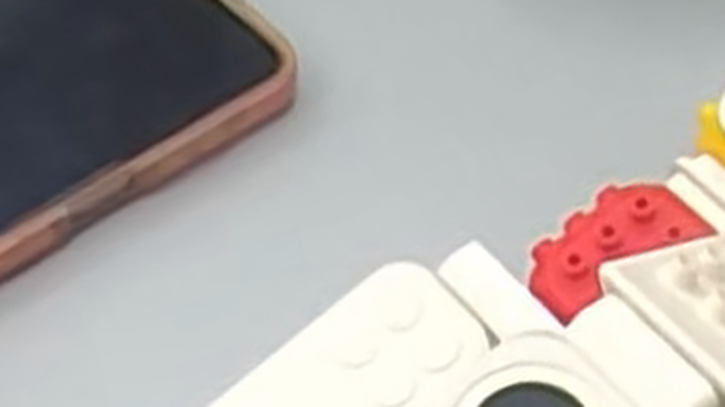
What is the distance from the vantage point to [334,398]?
261mm

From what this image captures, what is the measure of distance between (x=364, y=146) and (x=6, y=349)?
11.1cm

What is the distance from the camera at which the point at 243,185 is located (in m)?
0.373

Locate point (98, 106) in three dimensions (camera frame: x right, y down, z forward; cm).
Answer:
(-6.5, -2.4, 36.7)

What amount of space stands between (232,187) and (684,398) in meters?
0.173

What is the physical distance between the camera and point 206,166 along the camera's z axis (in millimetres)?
371

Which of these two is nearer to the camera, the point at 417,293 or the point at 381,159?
the point at 417,293

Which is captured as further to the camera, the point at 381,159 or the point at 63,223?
the point at 381,159

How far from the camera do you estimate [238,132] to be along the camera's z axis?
1.228ft

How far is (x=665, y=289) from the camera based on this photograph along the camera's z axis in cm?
23.3

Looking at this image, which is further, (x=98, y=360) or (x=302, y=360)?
(x=98, y=360)

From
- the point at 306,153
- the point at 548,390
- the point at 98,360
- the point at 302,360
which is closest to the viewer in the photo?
the point at 548,390

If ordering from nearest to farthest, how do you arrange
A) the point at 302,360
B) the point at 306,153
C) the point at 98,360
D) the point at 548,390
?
1. the point at 548,390
2. the point at 302,360
3. the point at 98,360
4. the point at 306,153

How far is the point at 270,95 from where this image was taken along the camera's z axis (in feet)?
1.231

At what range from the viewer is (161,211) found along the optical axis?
364 millimetres

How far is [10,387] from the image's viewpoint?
33.5 cm

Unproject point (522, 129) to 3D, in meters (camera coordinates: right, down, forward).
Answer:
(0.043, -0.020, 0.405)

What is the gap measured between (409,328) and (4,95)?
0.147 meters

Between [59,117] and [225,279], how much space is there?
5.7 cm

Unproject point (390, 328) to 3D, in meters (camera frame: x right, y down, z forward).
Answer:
(0.005, 0.022, 0.266)

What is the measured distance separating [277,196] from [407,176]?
3.8 centimetres

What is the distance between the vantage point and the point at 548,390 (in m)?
0.221

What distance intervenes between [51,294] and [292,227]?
6.3 centimetres
